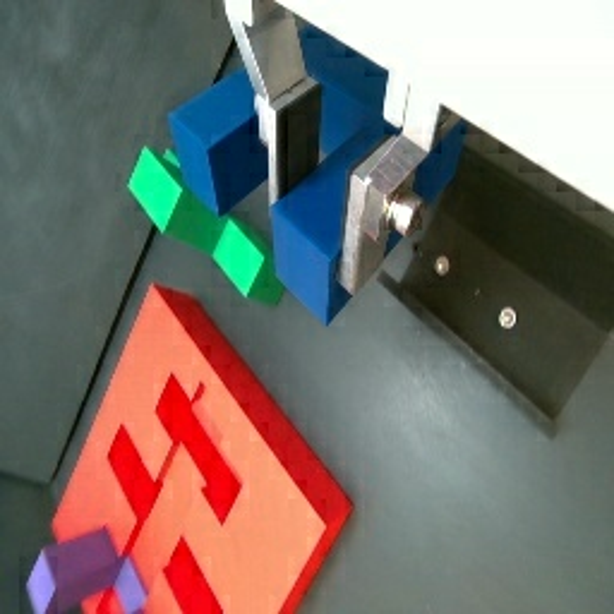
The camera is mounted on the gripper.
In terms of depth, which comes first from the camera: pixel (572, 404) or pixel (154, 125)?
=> pixel (572, 404)
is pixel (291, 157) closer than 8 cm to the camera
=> nope
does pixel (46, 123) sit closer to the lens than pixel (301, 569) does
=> nope
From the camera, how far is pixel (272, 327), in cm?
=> about 34.8 cm
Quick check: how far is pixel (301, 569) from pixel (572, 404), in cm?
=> about 19.2 cm
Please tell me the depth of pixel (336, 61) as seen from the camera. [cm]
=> about 22.1 cm
